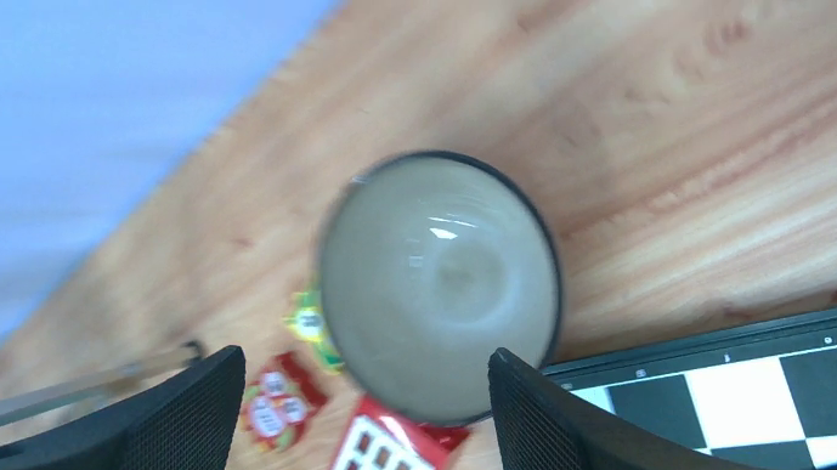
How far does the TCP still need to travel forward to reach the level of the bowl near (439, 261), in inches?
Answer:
4.7
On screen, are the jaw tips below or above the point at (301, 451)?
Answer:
above
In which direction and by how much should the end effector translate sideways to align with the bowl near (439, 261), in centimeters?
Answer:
right: 3.5
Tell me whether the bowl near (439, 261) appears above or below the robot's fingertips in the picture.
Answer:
above
